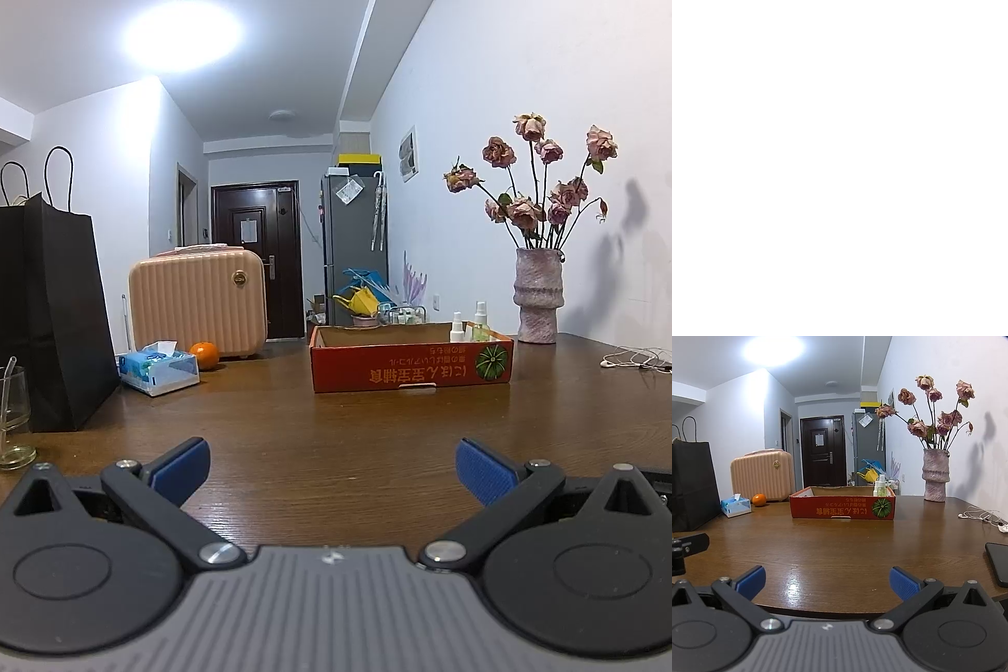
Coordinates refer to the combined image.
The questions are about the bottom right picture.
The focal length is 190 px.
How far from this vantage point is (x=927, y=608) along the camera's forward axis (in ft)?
0.232

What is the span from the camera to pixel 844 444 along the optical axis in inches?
197.96

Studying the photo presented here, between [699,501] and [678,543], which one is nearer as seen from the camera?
[678,543]

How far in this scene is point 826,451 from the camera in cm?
508.9

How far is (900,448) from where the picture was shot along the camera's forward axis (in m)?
2.258

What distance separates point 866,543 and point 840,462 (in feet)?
15.997

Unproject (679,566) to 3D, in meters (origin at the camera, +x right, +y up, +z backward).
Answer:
(-0.130, -0.049, -0.110)

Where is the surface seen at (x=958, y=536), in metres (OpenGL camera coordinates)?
(0.310, -0.077, -0.427)

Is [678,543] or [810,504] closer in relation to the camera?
[678,543]

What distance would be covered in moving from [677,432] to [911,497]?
4.553 m

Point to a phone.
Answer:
(1006,564)

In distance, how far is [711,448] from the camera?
115.11 inches

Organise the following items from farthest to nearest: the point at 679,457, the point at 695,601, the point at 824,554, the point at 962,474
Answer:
1. the point at 962,474
2. the point at 679,457
3. the point at 824,554
4. the point at 695,601

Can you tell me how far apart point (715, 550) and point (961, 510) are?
2.759ft

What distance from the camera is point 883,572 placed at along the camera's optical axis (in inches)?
11.90

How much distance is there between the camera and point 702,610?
52 mm

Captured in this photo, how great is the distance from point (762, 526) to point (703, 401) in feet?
12.763

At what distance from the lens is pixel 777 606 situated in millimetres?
221
